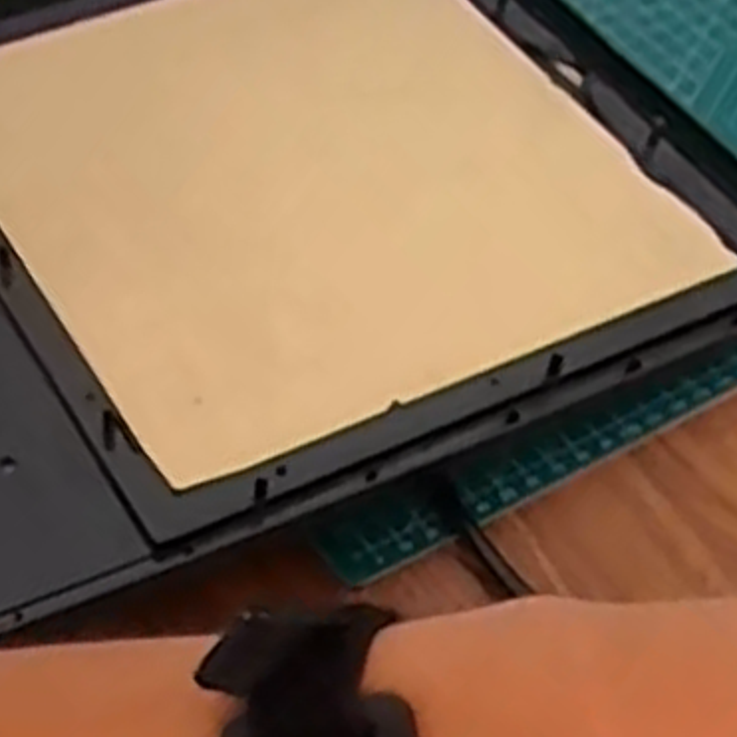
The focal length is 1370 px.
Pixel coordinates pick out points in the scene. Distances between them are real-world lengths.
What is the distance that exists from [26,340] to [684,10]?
327 mm

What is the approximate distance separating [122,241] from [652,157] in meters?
0.202

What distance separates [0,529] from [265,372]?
0.331ft

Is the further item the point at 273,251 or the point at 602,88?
the point at 602,88

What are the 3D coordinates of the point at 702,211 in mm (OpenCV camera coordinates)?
(118, -54, 530)

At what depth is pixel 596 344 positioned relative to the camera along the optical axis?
47.7 centimetres

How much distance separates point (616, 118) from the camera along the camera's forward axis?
0.558m

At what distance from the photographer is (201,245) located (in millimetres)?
484

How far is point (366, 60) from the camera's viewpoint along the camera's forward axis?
1.875ft

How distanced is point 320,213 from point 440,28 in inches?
4.67

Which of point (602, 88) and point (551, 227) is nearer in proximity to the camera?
point (551, 227)

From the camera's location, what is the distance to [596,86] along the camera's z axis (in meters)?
0.570

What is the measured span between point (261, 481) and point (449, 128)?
192 mm

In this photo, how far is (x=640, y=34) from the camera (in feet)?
2.002

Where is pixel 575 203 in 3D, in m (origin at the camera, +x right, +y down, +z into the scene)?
(0.072, -0.058, 0.524)

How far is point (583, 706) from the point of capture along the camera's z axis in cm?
23.2

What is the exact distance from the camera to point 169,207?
49.6 centimetres

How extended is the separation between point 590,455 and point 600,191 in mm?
106

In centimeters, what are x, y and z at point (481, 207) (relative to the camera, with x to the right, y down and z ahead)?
(3.9, -5.7, 52.3)

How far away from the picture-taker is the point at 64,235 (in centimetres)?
47.1
